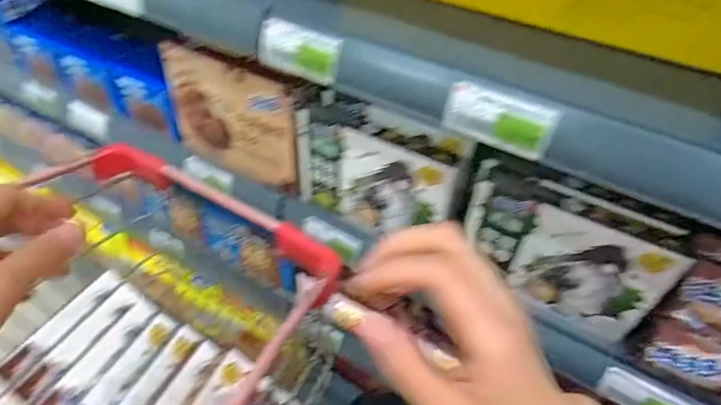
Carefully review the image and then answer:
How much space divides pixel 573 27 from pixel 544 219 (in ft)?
0.60

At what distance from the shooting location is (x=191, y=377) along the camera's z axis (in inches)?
21.07

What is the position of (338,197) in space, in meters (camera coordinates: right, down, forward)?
(-0.027, -0.006, 0.558)

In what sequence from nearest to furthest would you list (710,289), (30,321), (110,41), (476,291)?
(476,291), (710,289), (30,321), (110,41)

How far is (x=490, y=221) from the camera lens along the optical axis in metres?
0.46

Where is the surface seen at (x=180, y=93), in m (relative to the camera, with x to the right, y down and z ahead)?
(-0.232, -0.141, 0.595)

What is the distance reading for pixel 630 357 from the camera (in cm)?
46.2

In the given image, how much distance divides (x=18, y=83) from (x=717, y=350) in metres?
1.00

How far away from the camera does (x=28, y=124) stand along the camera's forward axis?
2.774 ft

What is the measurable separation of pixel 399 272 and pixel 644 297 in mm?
323

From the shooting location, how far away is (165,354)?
1.825 ft

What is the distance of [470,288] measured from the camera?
8.33 inches

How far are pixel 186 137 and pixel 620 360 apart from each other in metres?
0.59

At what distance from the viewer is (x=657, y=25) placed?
399mm

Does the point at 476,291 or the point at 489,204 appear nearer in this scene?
the point at 476,291

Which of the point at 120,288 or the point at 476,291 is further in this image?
the point at 120,288

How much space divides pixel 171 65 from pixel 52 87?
292 millimetres

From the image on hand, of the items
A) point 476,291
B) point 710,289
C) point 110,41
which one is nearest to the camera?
point 476,291

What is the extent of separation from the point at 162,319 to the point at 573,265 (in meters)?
0.48

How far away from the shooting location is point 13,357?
0.55 meters

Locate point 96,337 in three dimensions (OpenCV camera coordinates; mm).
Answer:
(-326, 167, 570)

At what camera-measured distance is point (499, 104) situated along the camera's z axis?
35.8cm

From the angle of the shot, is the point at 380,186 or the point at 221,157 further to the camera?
the point at 221,157
